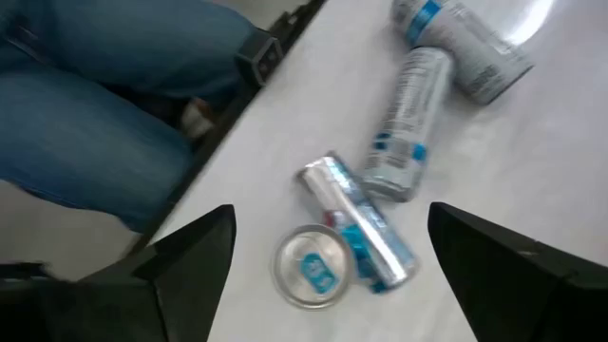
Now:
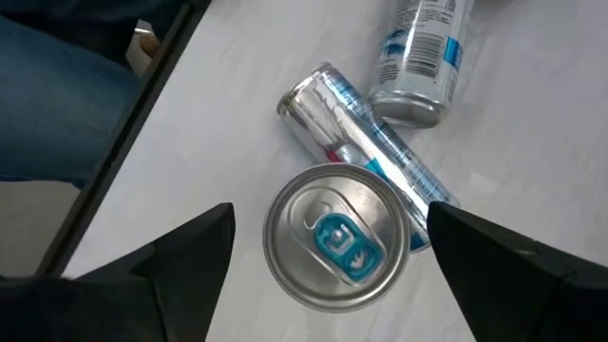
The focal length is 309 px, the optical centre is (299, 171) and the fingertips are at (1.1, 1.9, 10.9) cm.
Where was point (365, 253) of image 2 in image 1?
[328, 278]
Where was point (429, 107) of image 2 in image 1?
[400, 190]
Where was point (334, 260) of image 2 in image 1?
[310, 279]
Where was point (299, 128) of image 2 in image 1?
[308, 193]
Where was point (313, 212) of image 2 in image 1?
[302, 251]
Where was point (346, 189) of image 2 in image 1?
[322, 241]
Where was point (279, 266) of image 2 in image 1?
[278, 279]
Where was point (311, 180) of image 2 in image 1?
[303, 232]
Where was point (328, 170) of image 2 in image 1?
[313, 228]
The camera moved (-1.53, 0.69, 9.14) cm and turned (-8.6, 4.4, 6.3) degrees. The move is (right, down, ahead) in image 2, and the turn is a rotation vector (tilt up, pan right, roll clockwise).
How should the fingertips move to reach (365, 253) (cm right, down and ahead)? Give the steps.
Same point in image 1: (328, 278)
Lens distortion: small
With the camera's turn undone = (328, 278) rotated by (8.6, -4.4, -6.3) degrees = (312, 226)
Shift in x = 312 − 365 = -53 px
Pixels from centre = 312 − 299 = 13 px
Depth = (focal length × move right − pixels from centre × move ahead) / shift = (309 × (-1.53) − 13 × 9.14) / (-53) = (-472.77 − 118.82) / (-53) = -591.59 / (-53) = 11.2 cm
Right of the camera = (x − centre x) × depth / focal length = (365 − 299) × 11.2 / 309 = 2.4 cm
Down from the camera = (y − centre y) × depth / focal length = (253 − 171) × 11.2 / 309 = 3.0 cm
From the fingertips = (right, down, depth) − fingertips = (2.4, 3.0, 11.2) − (1.1, 1.9, 10.9) = (1.3, 1.1, 0.3) cm
If I closed now, would that point be between the fingertips? maybe
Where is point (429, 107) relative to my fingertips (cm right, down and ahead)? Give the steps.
Same point in image 1: (400, 190)
Lens distortion: small
With the camera's turn undone = (400, 190) rotated by (8.6, -4.4, -6.3) degrees = (374, 134)
Shift in x = 374 − 429 = -55 px
Pixels from centre = 374 − 299 = 75 px
Depth = (focal length × move right − pixels from centre × move ahead) / shift = (309 × (-1.53) − 75 × 9.14) / (-55) = (-472.77 − 685.5) / (-55) = -1158.27 / (-55) = 21.1 cm
Right of the camera = (x − centre x) × depth / focal length = (429 − 299) × 21.1 / 309 = 8.9 cm
Down from the camera = (y − centre y) × depth / focal length = (107 − 171) × 21.1 / 309 = -4.4 cm
From the fingertips = (right, down, depth) − fingertips = (8.9, -4.4, 21.1) − (1.1, 1.9, 10.9) = (7.8, -6.3, 10.2) cm
If I closed now, would that point be between the fingertips? no
